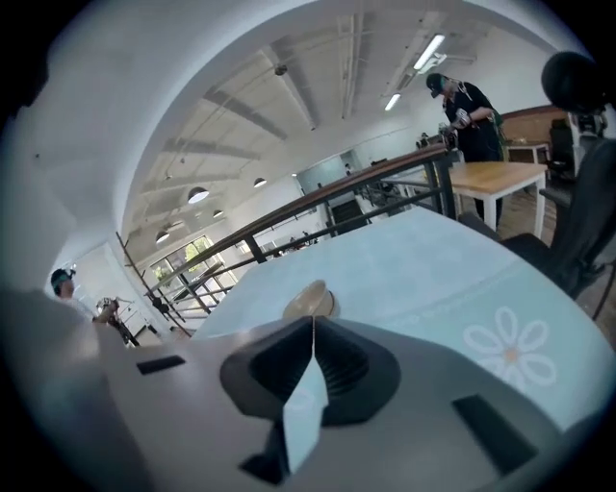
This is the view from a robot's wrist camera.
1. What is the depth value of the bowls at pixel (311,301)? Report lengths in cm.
29.0 cm
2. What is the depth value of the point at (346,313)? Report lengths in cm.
28.8 cm
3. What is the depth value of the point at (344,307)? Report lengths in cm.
30.5 cm
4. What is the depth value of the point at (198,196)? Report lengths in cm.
258.1 cm
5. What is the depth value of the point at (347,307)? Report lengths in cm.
30.1 cm
